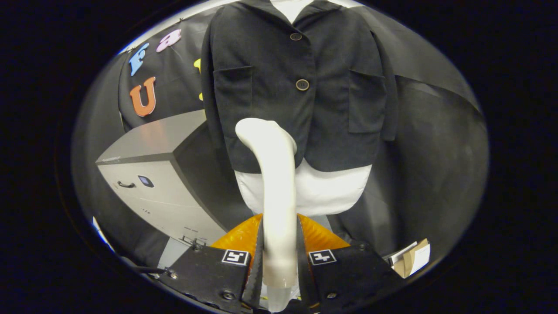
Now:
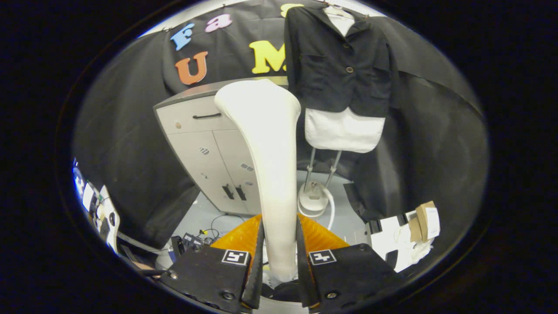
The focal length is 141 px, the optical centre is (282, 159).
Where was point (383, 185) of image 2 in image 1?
[370, 217]
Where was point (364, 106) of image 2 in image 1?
[334, 153]
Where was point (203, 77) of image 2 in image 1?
[153, 108]
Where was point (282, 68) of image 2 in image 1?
hidden
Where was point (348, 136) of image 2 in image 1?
[309, 201]
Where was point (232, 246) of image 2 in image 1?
on the gripper
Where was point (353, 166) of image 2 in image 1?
hidden
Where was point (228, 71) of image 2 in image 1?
[176, 100]
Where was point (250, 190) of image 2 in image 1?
hidden
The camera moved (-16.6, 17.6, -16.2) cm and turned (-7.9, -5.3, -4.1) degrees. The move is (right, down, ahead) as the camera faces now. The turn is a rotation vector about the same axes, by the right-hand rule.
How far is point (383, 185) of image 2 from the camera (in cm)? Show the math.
In image 1: (370, 217)
Lens distortion: too large to triangulate
Depth by eye ≈ 83.7 cm
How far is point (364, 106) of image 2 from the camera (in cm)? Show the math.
In image 1: (334, 153)
Lens distortion: too large to triangulate
Depth by eye ≈ 40.5 cm
